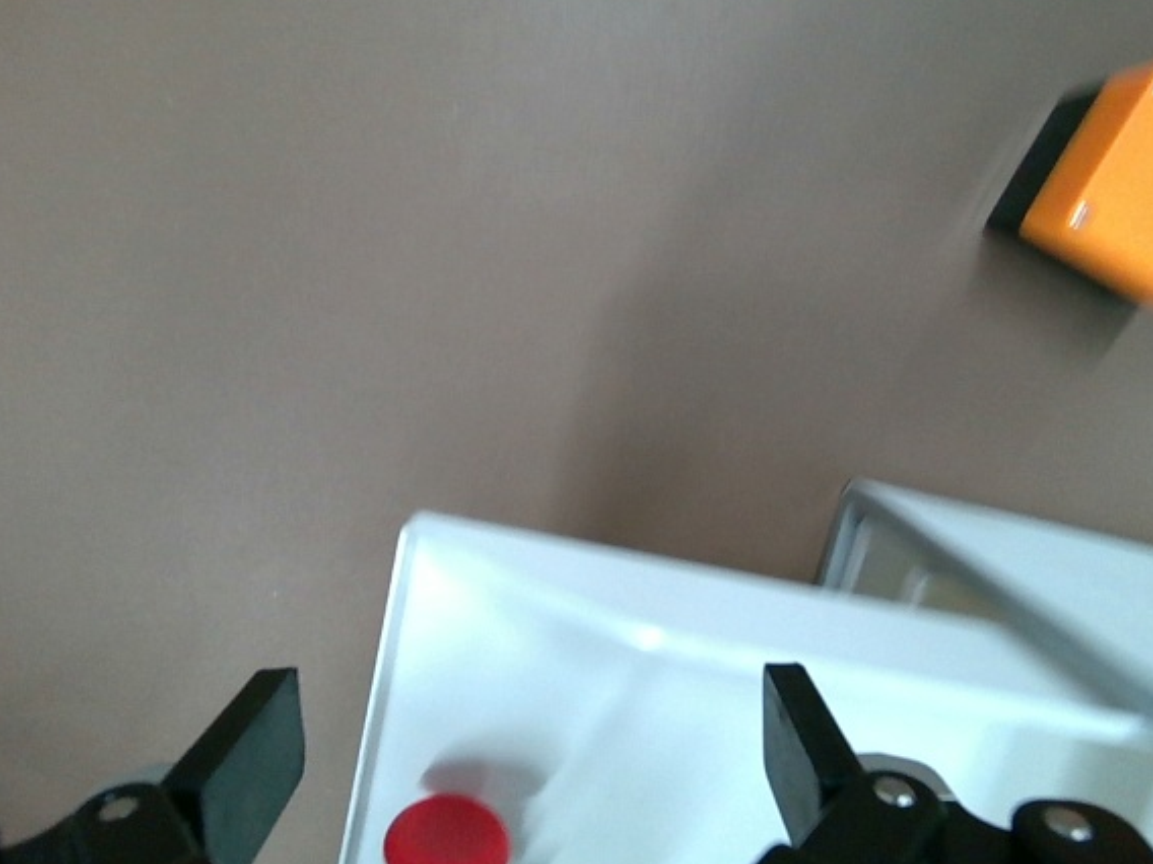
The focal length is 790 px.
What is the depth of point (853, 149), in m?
0.37
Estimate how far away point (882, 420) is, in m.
0.39
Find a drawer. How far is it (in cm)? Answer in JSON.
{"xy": [622, 698], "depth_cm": 24.9}
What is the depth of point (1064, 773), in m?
0.22
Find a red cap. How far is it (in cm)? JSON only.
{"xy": [443, 840], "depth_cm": 23.9}
